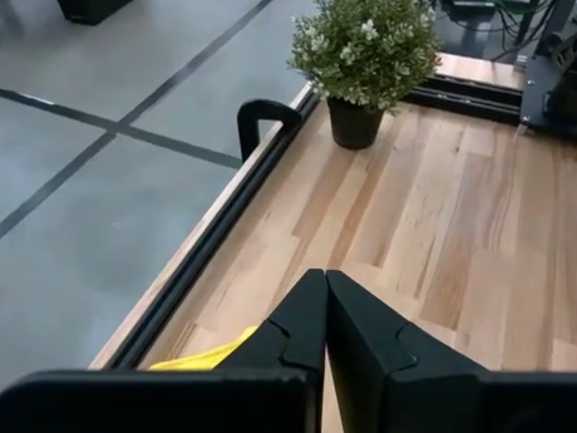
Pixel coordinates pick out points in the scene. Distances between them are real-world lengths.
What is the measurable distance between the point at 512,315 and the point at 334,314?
39.9cm

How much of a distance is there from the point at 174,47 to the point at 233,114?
838mm

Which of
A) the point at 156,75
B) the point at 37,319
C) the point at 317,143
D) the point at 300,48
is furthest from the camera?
the point at 156,75

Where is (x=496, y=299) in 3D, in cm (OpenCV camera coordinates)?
(21.9, 8.7, 42.2)

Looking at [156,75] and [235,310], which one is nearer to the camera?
[235,310]

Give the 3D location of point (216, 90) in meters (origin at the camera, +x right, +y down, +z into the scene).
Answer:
(-0.381, -0.664, 2.158)

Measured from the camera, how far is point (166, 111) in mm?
2056

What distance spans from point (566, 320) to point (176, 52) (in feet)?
8.272

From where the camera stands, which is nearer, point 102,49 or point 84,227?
point 84,227

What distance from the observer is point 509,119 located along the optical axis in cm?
60.5

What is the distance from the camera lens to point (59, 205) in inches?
64.94

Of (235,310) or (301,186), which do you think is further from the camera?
(301,186)

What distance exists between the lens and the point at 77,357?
48.46 inches

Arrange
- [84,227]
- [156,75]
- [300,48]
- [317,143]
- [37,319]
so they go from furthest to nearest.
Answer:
[156,75], [84,227], [37,319], [317,143], [300,48]

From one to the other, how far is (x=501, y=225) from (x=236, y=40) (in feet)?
7.855

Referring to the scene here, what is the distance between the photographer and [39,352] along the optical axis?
4.088 ft

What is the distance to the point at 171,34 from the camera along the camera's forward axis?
261.0 cm

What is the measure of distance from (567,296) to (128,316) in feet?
1.497

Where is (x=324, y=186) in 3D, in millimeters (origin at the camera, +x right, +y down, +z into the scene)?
(48, -40, 539)

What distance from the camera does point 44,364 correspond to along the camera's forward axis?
122.2 cm

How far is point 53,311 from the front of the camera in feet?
4.377

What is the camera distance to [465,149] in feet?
1.889

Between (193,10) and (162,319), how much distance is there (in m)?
2.912
